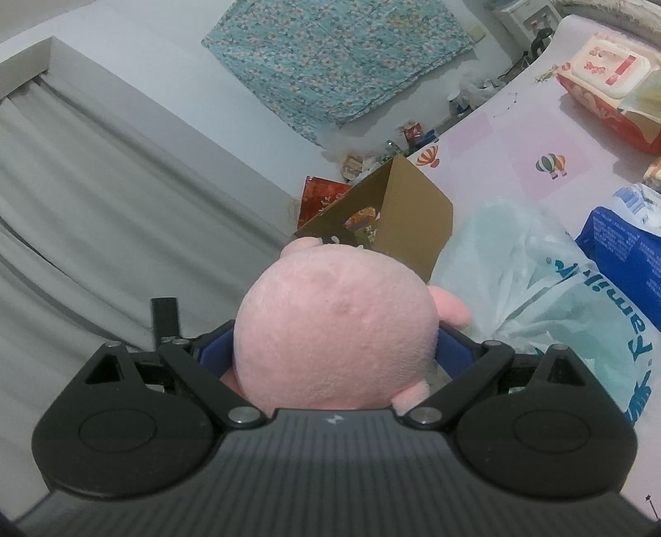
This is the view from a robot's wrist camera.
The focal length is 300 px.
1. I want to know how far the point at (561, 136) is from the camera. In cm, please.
28.8 cm
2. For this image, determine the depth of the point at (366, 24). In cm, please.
137.3 cm
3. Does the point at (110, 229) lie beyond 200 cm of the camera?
No
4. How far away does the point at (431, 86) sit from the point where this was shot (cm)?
157.1 cm
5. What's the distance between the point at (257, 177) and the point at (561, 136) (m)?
1.489 m
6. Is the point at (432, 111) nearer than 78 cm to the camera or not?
No
